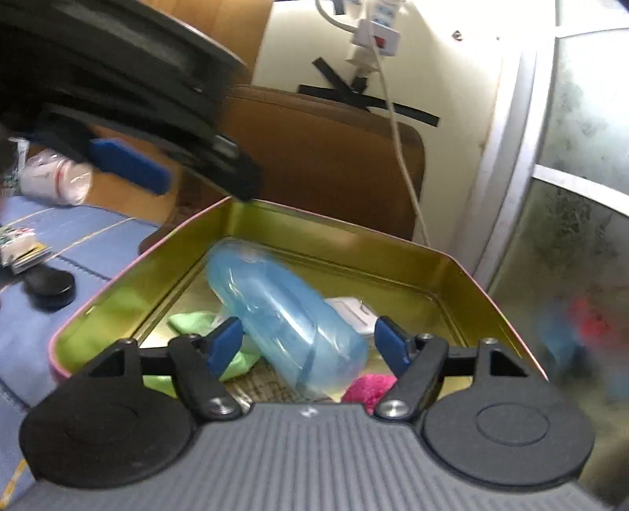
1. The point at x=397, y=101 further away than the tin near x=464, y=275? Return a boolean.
True
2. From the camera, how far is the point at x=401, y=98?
It's 41.8 centimeters away.
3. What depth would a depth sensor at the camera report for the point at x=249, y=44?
Roughly 37.6 centimeters.
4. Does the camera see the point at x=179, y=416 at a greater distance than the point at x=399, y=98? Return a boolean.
False
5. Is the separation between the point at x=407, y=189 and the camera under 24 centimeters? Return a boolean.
False
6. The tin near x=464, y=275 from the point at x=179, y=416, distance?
Estimated: 34.0 centimeters.
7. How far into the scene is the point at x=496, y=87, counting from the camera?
I'd estimate 39.4 centimeters.
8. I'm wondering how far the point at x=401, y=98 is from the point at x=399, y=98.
Looks like 0.4 centimeters.
